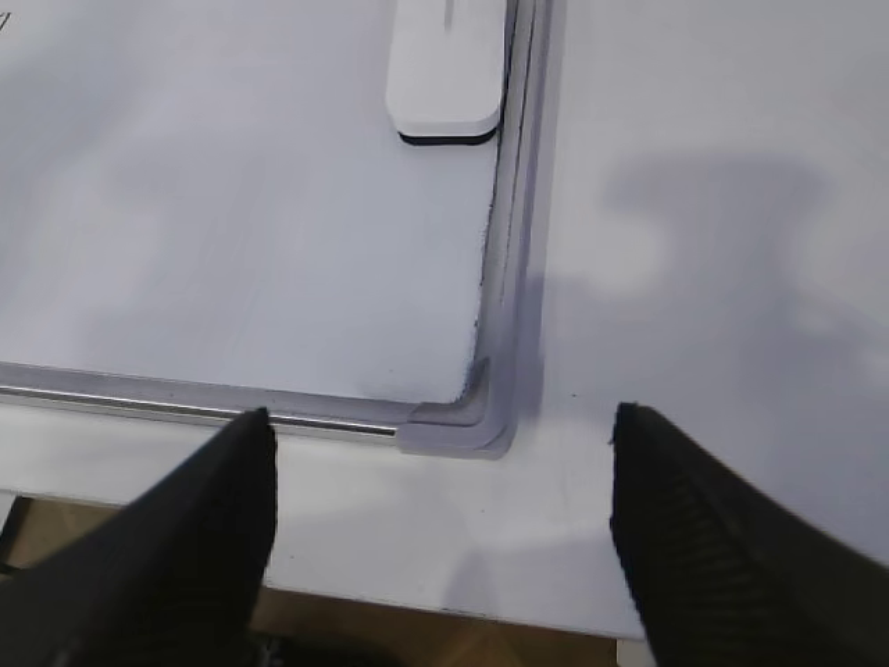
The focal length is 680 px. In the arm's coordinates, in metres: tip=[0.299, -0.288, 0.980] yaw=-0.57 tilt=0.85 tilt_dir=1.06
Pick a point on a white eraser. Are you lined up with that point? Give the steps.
White eraser: pixel (449, 42)
Spot straight below the gripper: (466, 545)
Error right in the picture ~ 0.000 m
Error up in the picture ~ 0.258 m
Picture right, in the arm's axes = (cos(yaw), sin(yaw)) = (cos(-0.57), sin(-0.57)) = (0.842, -0.540)
Picture up, in the arm's axes = (-sin(yaw), cos(yaw)) = (0.540, 0.842)
Move = error right * picture right + error up * picture up = 0.000 * (0.842, -0.540) + 0.258 * (0.540, 0.842) = (0.139, 0.217) m
New position = tip + move = (0.299, -0.288) + (0.139, 0.217) = (0.438, -0.071) m
Distance to move = sqrt(0.139**2 + 0.217**2) = 0.258 m
Lined up (within 0.02 m)? 0.258 >= 0.02, so no
